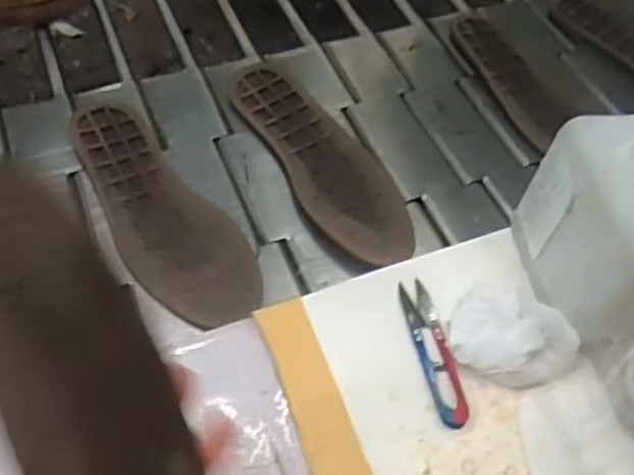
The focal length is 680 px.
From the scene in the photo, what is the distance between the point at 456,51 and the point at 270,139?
231mm

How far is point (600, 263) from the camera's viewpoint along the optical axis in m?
0.395

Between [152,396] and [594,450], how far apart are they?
0.915ft

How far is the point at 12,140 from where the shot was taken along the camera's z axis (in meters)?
0.593

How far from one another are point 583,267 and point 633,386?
7.6 centimetres

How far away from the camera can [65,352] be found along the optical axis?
0.778 ft

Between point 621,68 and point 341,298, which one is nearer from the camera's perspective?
point 341,298

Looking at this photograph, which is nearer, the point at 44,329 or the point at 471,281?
the point at 44,329

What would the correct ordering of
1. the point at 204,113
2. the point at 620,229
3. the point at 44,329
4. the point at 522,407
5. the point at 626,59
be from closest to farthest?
1. the point at 44,329
2. the point at 620,229
3. the point at 522,407
4. the point at 204,113
5. the point at 626,59

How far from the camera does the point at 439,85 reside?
677 millimetres

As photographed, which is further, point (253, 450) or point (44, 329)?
point (253, 450)

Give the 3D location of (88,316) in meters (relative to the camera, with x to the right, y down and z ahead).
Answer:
(-0.084, 0.029, 0.248)

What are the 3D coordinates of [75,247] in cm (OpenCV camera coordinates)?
(-8.8, 0.4, 24.8)

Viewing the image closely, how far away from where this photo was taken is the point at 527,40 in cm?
73.5

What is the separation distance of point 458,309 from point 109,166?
12.35 inches

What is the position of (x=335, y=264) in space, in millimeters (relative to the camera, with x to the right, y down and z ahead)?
(15, 22, 542)

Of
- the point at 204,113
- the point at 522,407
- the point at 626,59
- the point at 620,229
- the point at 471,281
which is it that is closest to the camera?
the point at 620,229

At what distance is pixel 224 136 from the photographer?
2.035ft

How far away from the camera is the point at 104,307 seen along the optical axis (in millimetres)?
256

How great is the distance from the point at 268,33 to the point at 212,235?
19.34 inches

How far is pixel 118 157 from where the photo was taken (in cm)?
58.1

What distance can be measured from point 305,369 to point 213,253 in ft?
0.483

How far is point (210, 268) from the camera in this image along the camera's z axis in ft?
1.723
